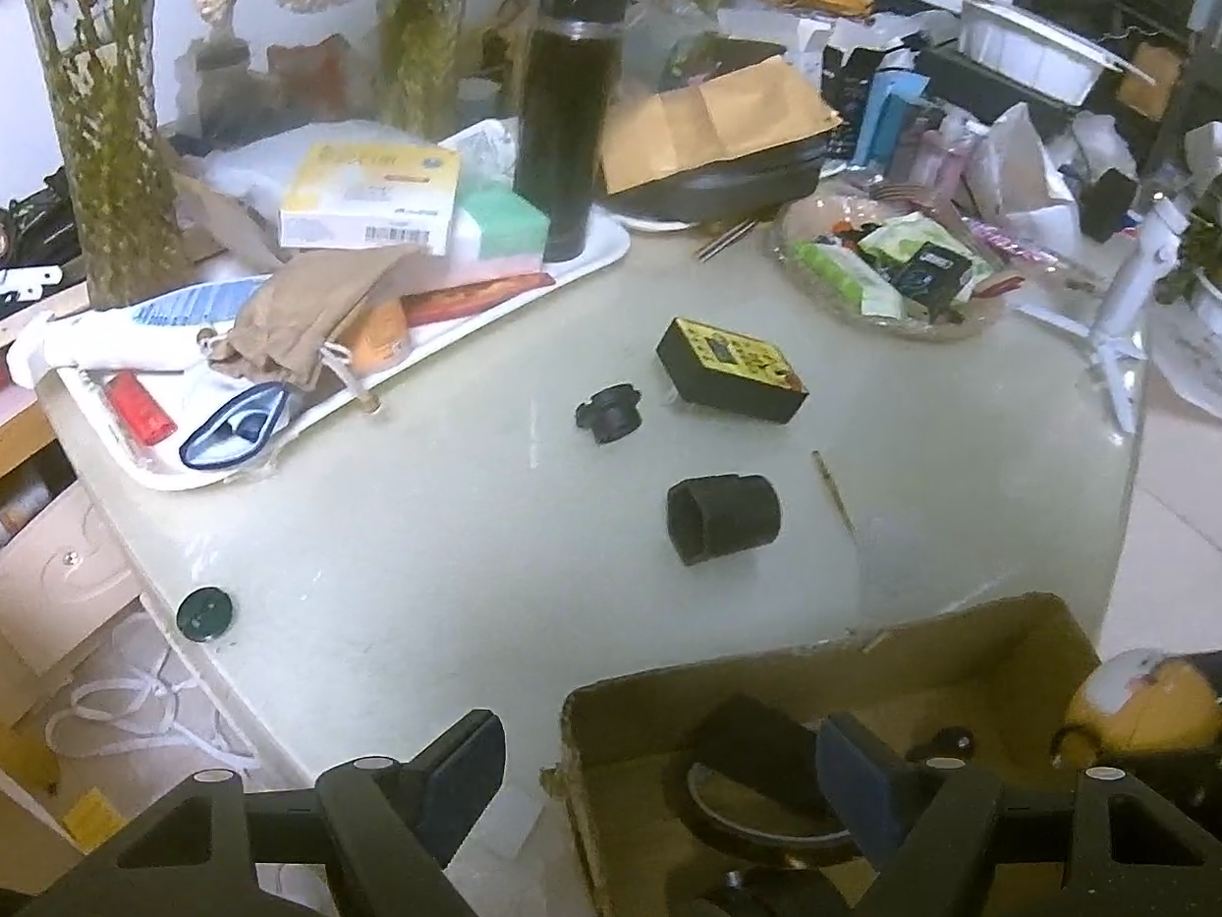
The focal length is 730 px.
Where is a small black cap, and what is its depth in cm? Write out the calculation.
Pixel: (610, 413)
Endpoints: (583, 430), (641, 397)
Size in pixels = sqrt((641 - 583)^2 + (430 - 397)^2) = 67 px
Real size: about 3.8 cm
Depth = focal length * real size / size in pixels = 730 * 3.8 / 67 = 41.4 cm
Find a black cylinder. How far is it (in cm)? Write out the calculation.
Pixel: (725, 519)
Endpoints: (667, 528), (778, 498)
Size in pixels = sqrt((778 - 667)^2 + (528 - 498)^2) = 115 px
Real size: about 5.9 cm
Depth = focal length * real size / size in pixels = 730 * 5.9 / 115 = 37.5 cm
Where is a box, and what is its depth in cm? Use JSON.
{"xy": [1042, 637], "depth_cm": 31.3}
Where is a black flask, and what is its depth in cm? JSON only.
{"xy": [568, 111], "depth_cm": 45.3}
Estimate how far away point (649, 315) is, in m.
0.523
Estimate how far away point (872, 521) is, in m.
0.427
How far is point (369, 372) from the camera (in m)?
0.398
